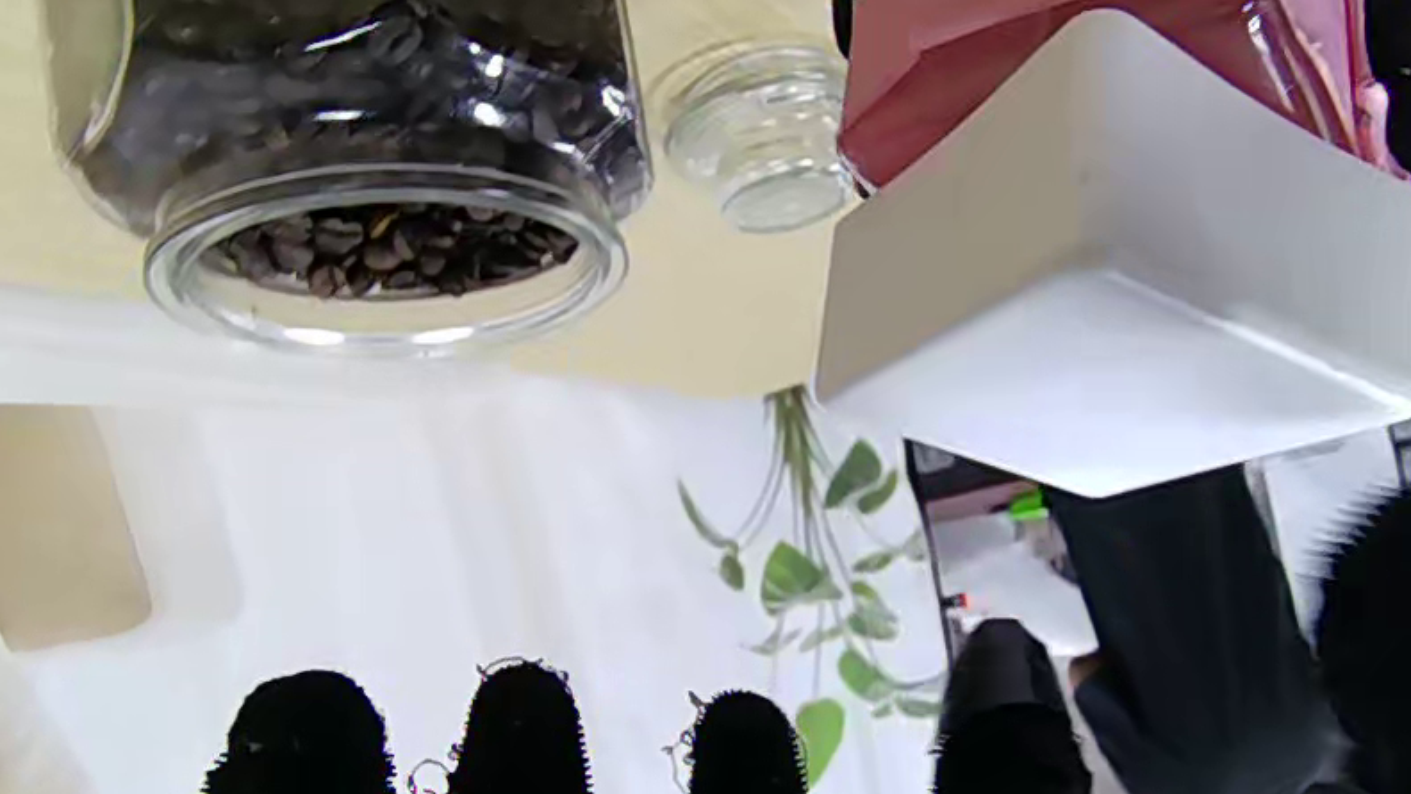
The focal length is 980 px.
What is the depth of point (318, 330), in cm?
23.3
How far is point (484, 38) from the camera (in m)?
0.170
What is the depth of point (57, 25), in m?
0.178
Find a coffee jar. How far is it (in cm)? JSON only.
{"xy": [346, 84], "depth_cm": 16.6}
